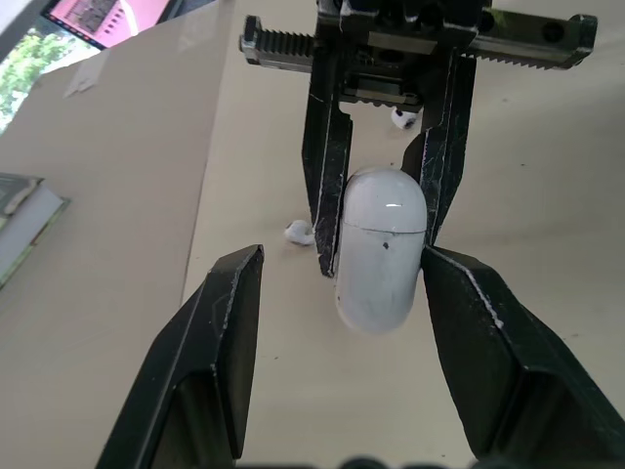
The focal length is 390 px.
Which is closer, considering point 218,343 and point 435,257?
point 218,343

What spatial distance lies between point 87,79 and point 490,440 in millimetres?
664

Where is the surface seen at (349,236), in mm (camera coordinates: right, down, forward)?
(9, 1, 100)

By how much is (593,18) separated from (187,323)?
13.6 centimetres

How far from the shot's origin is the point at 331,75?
12.0 cm

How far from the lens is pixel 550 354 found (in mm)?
62

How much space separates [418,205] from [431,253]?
0.013 m

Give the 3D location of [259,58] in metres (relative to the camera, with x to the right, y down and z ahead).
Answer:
(-0.019, -0.061, 0.134)

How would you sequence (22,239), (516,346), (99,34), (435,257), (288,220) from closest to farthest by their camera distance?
(516,346)
(435,257)
(288,220)
(22,239)
(99,34)

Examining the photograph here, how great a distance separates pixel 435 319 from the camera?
95 mm

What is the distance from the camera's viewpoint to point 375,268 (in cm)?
9.6

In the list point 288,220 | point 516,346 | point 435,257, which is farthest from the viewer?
point 288,220

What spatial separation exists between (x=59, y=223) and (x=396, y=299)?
1.276 ft

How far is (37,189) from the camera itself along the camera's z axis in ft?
1.202

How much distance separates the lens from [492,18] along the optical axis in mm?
109

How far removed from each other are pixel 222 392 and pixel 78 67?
2.314 feet

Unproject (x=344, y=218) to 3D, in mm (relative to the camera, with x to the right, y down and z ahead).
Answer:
(9, -4, 105)

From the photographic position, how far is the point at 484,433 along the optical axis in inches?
2.72

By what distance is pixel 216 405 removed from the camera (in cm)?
6.3

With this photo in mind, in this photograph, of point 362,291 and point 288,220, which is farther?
point 288,220

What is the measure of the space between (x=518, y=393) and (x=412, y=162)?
3.15 inches

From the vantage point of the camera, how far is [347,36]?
4.52 inches

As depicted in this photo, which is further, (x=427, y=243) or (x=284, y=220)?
(x=284, y=220)
